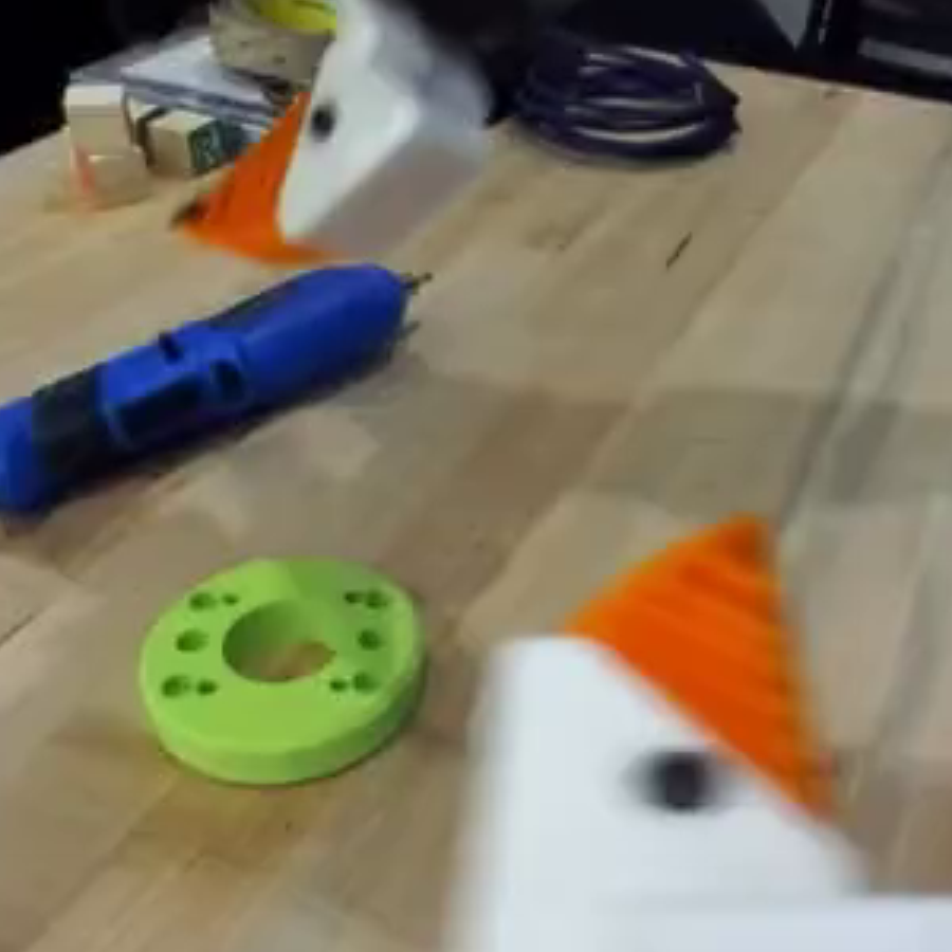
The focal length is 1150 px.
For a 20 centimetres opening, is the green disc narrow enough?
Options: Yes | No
Yes

